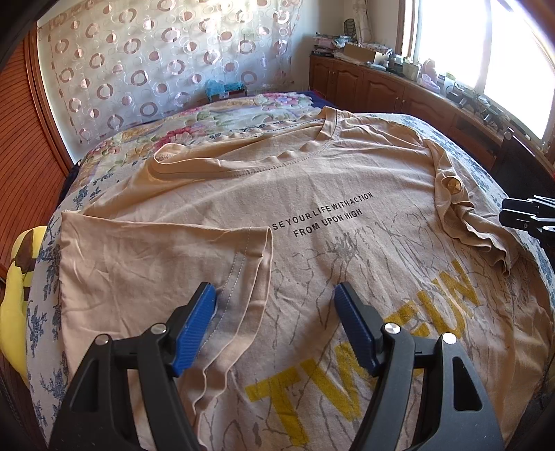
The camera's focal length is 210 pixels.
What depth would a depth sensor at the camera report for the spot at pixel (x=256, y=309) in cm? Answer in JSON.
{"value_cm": 11.7}
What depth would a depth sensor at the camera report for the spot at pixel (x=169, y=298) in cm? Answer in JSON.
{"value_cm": 11.9}
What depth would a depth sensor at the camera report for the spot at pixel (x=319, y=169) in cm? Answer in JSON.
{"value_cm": 19.1}
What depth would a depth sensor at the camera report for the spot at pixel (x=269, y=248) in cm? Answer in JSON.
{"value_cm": 14.2}
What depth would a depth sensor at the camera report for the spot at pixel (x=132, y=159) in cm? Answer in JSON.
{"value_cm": 75.1}
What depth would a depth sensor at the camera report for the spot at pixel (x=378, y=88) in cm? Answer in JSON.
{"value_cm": 114.0}
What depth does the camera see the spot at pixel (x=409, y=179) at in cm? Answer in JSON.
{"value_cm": 18.8}
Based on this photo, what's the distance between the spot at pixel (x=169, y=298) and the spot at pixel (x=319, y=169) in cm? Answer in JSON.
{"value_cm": 16.5}
